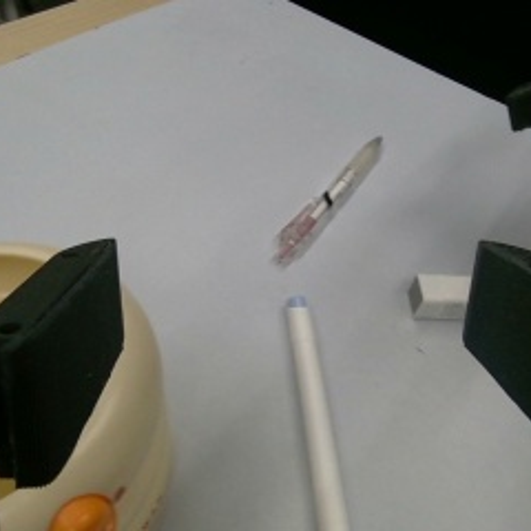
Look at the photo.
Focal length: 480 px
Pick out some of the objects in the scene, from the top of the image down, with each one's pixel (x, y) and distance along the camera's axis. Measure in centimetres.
1. clear pen: [313, 217]; 30.1 cm
2. white eraser: [430, 295]; 26.1 cm
3. white marker: [321, 456]; 21.6 cm

